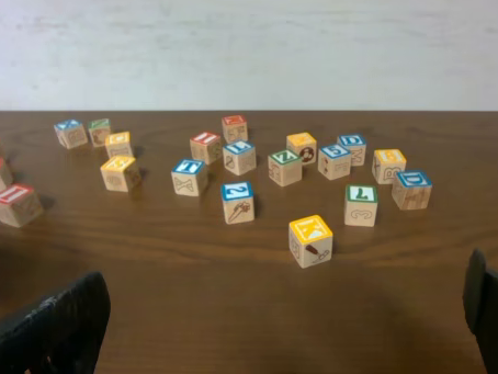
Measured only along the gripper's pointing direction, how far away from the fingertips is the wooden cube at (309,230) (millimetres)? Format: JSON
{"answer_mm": 190}
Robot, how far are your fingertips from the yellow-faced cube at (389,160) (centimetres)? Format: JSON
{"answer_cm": 34.5}
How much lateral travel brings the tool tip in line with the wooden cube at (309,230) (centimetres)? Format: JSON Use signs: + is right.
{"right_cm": 2.2}
